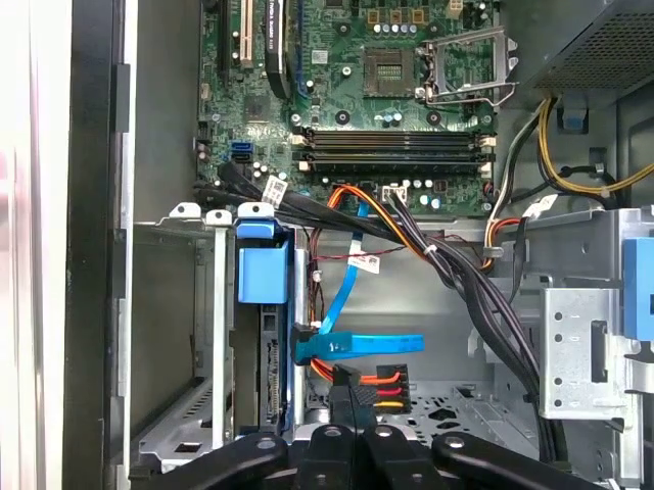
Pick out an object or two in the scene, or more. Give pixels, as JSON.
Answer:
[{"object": "blue disk wire", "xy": [353, 342]}]

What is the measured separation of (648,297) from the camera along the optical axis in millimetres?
175

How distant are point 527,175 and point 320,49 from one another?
0.204m

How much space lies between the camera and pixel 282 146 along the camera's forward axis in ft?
1.098

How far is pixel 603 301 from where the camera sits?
185 mm

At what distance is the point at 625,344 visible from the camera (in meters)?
0.185

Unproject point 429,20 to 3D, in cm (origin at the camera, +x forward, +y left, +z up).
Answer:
(33.5, -8.8, 19.1)

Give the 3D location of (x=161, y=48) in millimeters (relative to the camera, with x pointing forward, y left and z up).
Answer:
(256, 103, 128)

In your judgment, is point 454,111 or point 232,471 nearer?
point 232,471

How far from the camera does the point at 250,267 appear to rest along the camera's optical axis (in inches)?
7.61

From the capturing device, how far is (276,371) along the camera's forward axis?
19.8 centimetres

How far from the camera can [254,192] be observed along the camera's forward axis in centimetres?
27.3

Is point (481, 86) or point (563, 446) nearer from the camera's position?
point (563, 446)

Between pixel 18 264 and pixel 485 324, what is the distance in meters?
0.387

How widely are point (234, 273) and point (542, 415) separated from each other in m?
0.162

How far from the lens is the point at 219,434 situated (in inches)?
7.68

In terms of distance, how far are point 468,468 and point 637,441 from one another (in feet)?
0.473

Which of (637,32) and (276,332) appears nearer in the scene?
(276,332)
